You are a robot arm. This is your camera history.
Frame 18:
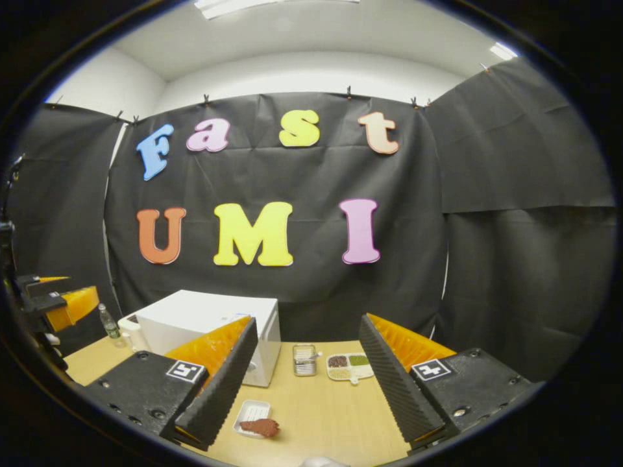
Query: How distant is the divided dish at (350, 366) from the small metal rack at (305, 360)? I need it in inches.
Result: around 6.0in
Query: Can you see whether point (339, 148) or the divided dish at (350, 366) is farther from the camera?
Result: point (339, 148)
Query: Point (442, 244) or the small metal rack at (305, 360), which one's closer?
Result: the small metal rack at (305, 360)
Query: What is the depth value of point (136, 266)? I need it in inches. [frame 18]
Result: around 31.6in
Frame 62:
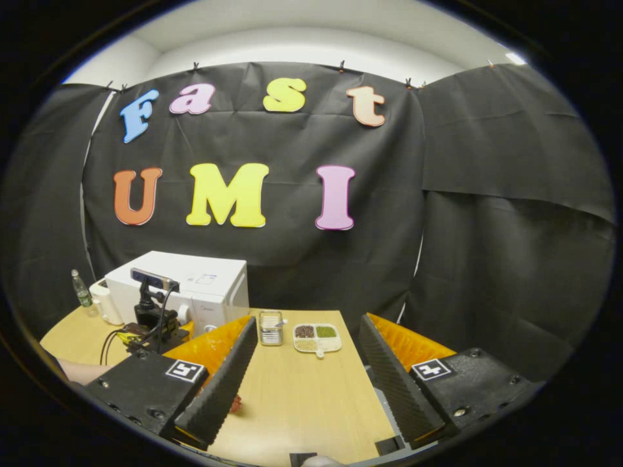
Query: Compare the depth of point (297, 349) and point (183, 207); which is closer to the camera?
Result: point (297, 349)
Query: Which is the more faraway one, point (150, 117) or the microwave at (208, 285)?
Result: point (150, 117)
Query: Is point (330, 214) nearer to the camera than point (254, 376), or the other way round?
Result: point (254, 376)
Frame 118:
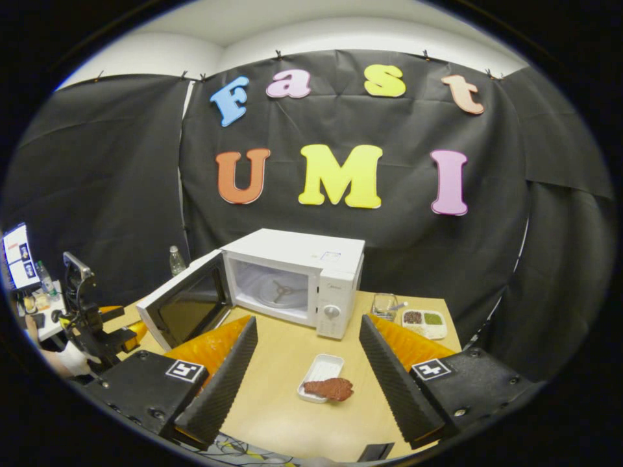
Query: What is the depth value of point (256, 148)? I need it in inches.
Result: around 35.4in
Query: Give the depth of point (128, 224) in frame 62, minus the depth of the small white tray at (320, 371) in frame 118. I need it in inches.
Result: 13.1in
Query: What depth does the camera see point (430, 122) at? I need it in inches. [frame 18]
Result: around 34.0in
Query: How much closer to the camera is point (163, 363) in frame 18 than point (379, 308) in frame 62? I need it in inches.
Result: 34.7in
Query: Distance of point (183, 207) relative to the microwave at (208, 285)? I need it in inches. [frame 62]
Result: around 19.6in
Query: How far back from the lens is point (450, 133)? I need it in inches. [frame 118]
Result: around 24.8in
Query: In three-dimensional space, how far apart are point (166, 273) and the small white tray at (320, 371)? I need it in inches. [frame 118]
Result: around 38.0in
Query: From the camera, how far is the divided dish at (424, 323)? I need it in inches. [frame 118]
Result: around 20.8in
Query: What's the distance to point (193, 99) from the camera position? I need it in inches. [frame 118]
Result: around 36.4in
